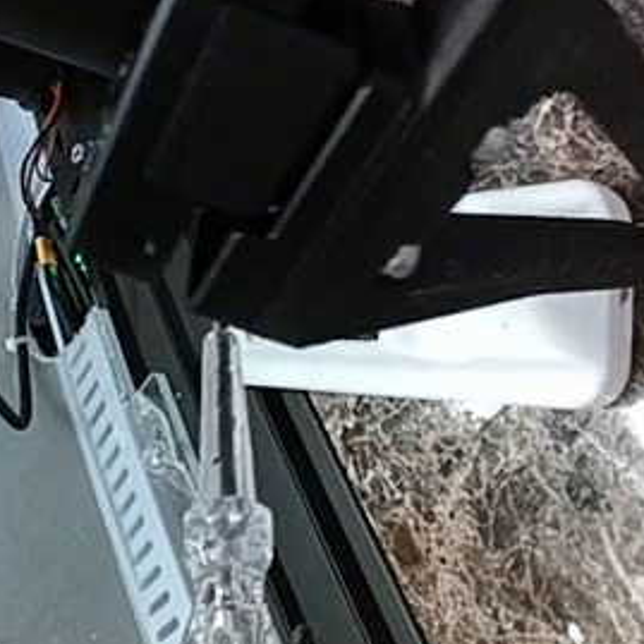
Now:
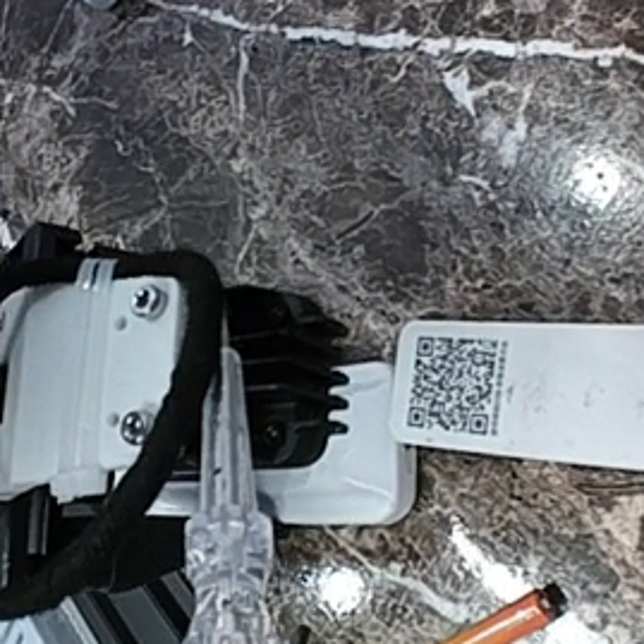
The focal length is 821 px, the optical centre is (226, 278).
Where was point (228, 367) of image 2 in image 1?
moved
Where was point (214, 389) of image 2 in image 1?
moved
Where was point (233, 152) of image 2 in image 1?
out of view
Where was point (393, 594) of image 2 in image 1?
out of view
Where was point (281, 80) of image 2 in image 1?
out of view
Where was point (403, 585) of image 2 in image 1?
out of view
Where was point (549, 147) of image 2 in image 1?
out of view
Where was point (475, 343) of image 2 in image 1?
out of view
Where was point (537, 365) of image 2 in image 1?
out of view
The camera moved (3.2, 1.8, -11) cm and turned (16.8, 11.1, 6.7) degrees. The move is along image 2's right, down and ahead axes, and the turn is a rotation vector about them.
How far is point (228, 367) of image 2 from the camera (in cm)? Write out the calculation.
Same point in image 1: it moved, so can't triangulate
Estimated depth ≈ 14.8 cm
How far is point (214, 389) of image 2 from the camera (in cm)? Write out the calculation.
Same point in image 1: it moved, so can't triangulate
Estimated depth ≈ 14.5 cm
